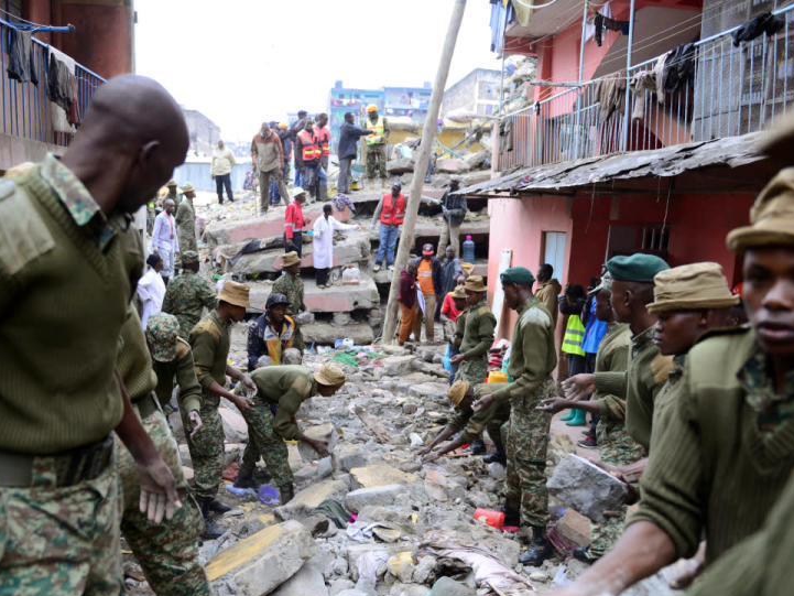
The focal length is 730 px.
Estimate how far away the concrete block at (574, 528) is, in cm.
552.3
